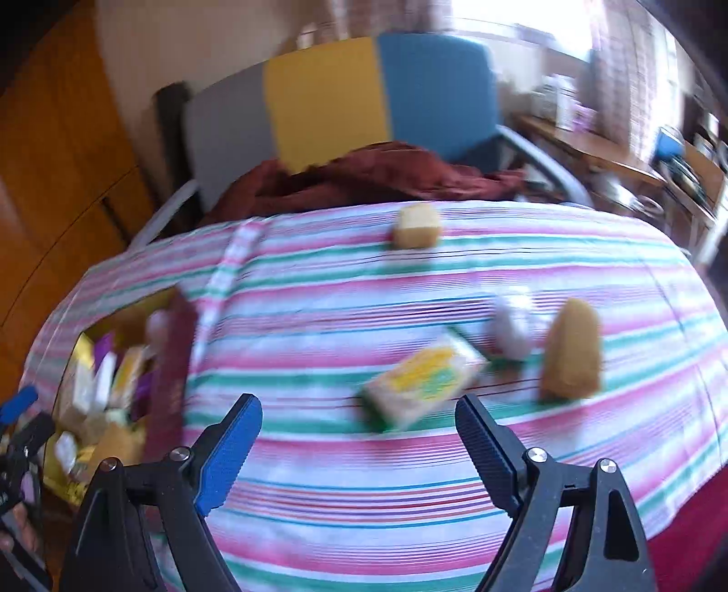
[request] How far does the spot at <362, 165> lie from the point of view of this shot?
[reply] The estimated depth of the spot at <362, 165> from the camera is 49.8 cm.
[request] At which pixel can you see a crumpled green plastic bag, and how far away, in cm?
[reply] I can't answer that: there isn't a crumpled green plastic bag in the photo.
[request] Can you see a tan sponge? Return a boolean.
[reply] True
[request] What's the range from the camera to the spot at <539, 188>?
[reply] The camera is separated from the spot at <539, 188> by 107.0 cm.
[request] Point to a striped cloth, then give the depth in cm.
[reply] <364, 501>, 17.5 cm
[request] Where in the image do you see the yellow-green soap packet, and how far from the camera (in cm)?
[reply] <420, 385>, 21.2 cm
